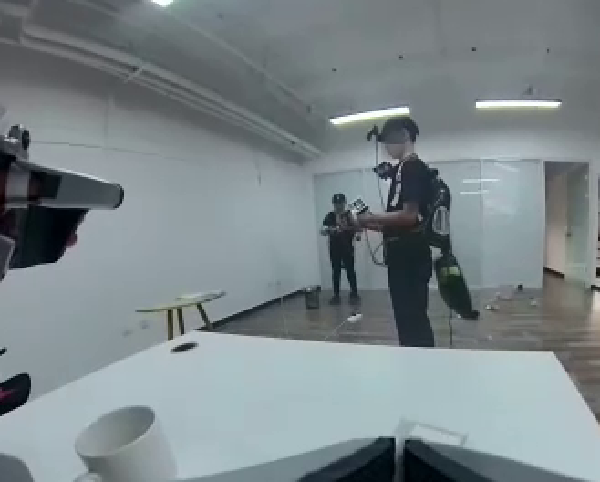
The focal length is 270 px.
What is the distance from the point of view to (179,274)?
123.48 inches

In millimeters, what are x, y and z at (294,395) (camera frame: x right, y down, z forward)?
(-17, 200, 341)

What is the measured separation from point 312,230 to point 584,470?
17.390 ft

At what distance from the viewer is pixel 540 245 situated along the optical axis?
10.729ft

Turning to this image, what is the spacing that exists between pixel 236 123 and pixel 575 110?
4.935 meters

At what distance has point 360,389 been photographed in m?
0.325

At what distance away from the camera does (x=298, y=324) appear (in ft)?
10.418

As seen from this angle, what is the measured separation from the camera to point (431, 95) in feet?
13.418

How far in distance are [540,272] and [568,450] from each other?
4645 mm

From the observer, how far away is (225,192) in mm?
3796

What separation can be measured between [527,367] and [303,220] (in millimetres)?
4950

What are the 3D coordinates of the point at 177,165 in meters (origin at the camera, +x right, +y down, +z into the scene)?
(-1.347, -0.844, 3.244)

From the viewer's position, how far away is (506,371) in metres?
0.284

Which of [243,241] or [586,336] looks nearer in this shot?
[586,336]

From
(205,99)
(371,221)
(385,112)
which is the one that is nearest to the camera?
(371,221)

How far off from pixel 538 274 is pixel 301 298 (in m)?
3.930

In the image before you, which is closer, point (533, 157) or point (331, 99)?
point (533, 157)

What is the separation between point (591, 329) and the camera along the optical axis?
1502 millimetres

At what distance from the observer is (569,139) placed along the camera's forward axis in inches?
120.52

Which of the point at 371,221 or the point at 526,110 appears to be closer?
the point at 371,221

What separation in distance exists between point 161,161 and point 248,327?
203.3 centimetres

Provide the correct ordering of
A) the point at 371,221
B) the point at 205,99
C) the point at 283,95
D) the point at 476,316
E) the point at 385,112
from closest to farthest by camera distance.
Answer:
the point at 371,221, the point at 476,316, the point at 205,99, the point at 385,112, the point at 283,95

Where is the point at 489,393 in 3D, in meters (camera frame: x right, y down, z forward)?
(0.222, 0.180, 0.247)
